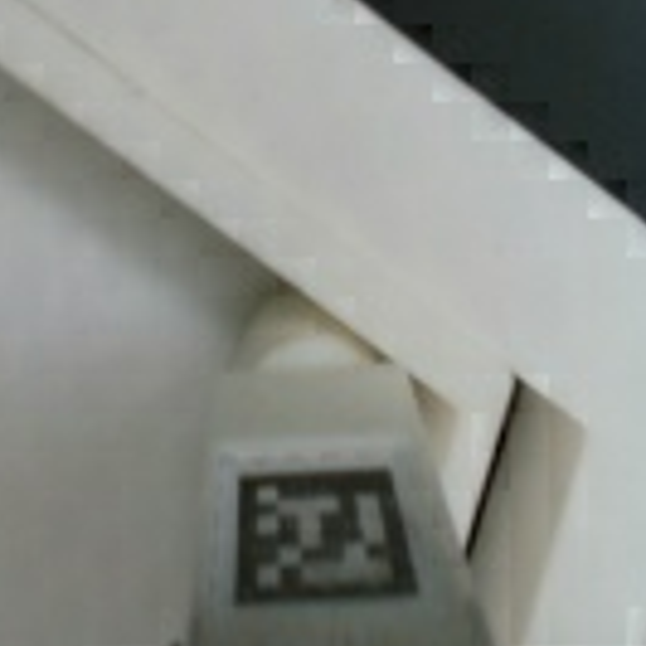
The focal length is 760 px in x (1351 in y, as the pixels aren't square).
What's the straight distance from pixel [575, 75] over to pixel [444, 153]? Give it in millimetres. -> 41
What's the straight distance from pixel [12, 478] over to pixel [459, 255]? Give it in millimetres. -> 90
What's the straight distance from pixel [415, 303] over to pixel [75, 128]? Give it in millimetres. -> 66
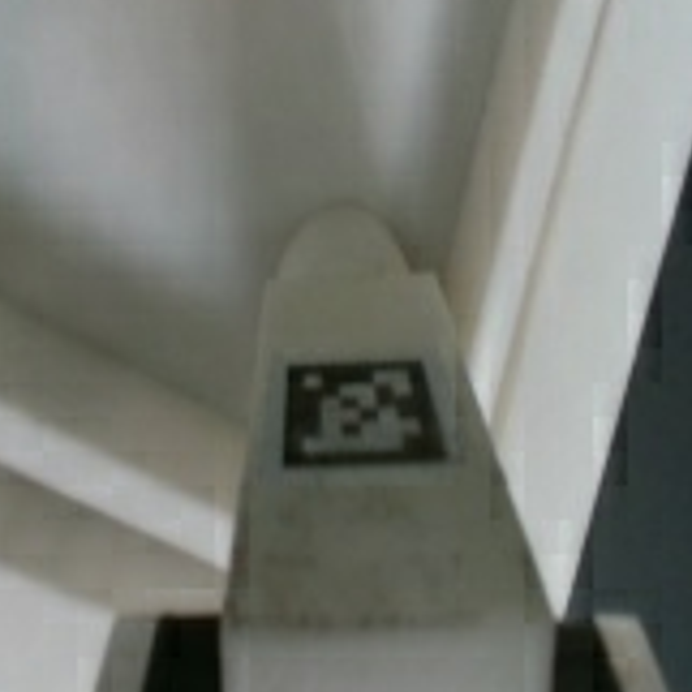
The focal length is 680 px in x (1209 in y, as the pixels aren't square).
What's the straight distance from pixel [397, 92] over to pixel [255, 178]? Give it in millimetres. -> 31
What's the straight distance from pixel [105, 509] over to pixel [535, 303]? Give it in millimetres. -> 80
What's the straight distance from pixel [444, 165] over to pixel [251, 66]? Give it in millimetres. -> 42
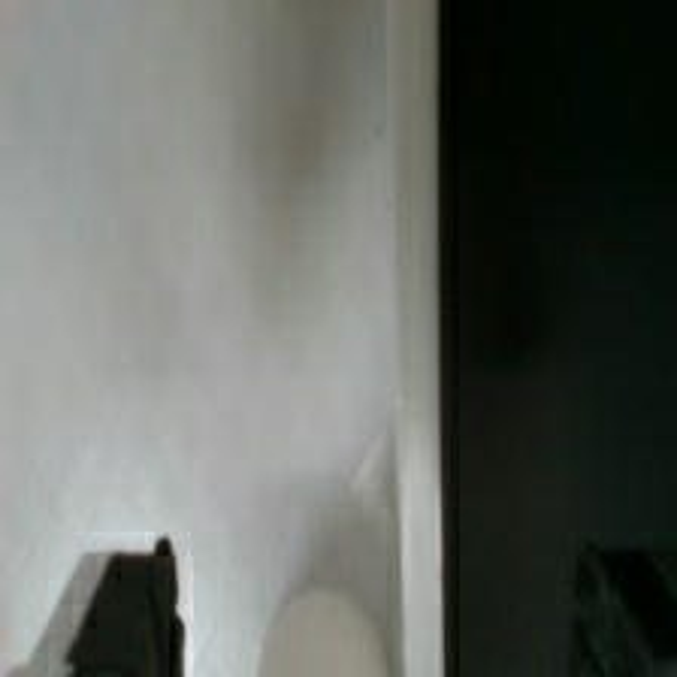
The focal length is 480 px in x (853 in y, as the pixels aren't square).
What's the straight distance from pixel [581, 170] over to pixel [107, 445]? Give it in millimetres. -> 119
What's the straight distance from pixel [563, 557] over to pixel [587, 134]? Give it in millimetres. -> 60
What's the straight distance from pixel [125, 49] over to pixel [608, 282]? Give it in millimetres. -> 111
